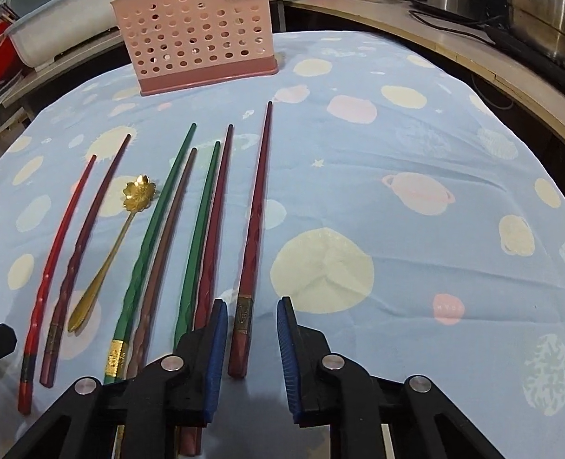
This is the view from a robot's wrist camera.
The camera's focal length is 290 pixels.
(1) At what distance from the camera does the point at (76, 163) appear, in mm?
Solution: About 238 mm.
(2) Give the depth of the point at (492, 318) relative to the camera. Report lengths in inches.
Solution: About 4.8 in.
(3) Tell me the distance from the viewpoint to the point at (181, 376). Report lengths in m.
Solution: About 0.069 m.
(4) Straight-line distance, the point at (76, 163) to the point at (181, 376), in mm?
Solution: About 275 mm.
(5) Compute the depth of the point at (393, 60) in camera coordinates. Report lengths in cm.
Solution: About 35.1 cm.
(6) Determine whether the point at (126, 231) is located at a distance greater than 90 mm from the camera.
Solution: Yes.
